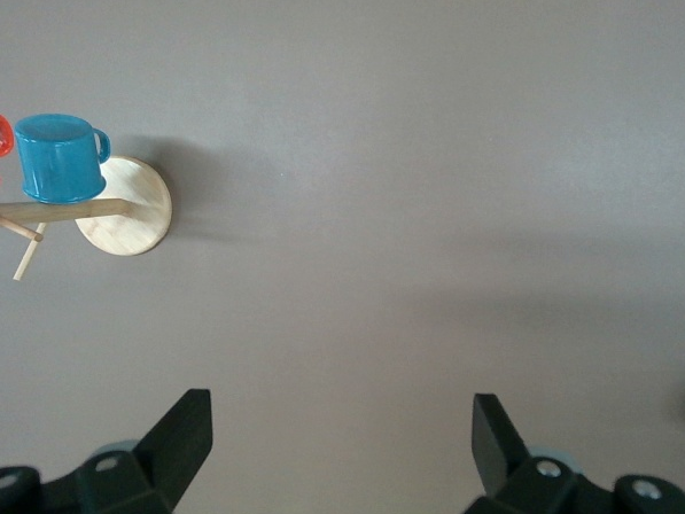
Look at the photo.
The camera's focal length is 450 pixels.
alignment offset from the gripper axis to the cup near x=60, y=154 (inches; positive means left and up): [12, 5]
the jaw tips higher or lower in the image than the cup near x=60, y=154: lower
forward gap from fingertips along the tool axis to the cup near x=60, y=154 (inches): 11
